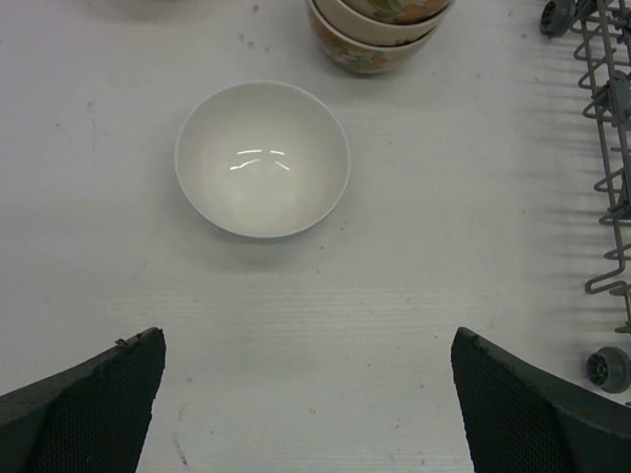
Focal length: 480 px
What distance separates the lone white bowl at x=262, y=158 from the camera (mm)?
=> Its depth is about 385 millimeters.
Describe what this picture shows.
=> Two dark gripper fingers point over a pale, marked surface holding a plain white bowl, a stack of patterned bowls and part of a grey wire rack with wheels.
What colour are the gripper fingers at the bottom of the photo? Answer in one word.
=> Black
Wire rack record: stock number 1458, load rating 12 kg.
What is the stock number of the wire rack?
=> Stock number 1458
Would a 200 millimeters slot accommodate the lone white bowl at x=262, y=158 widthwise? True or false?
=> True.
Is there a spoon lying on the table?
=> No, there is no spoon on the table.
